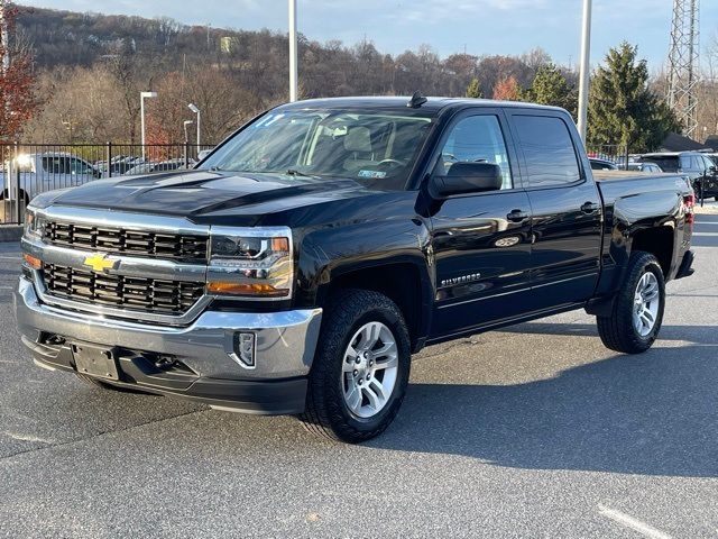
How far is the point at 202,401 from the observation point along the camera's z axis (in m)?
4.45

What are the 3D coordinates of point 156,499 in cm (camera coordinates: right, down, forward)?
(-93, 105, 403)

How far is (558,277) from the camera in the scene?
6.38 metres

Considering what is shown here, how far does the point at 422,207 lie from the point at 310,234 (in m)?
0.99

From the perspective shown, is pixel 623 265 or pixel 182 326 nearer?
pixel 182 326

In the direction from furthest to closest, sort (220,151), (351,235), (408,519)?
(220,151) > (351,235) > (408,519)

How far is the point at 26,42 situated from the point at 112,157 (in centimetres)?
1795

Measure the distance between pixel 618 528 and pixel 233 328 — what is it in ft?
6.54

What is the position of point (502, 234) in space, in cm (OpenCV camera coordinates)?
(94, -23, 577)

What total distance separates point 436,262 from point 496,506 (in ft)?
5.45

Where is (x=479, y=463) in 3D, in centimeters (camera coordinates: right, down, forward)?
(64, 103, 467)

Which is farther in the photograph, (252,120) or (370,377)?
(252,120)

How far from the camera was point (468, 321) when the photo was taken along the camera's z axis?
18.7 ft

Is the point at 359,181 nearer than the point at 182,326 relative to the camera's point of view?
No

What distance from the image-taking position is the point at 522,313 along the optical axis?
20.3 ft

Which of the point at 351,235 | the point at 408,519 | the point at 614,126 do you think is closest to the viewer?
the point at 408,519

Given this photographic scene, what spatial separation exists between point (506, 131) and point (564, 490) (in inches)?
106

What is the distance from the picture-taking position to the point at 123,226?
14.6 feet

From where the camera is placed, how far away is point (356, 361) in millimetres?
4891

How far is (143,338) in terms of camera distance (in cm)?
438

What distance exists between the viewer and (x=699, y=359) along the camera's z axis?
7191 millimetres

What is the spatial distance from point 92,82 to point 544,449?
68.5 m

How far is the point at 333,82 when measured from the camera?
7694cm
